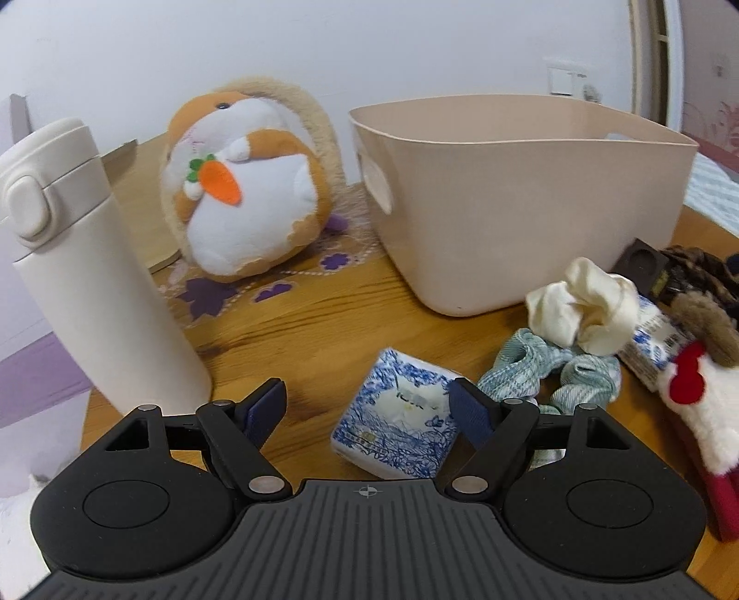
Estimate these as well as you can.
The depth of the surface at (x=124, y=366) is 5.5in.
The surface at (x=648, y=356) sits 5.8in from the camera.
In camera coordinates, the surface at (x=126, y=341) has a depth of 5.4in.
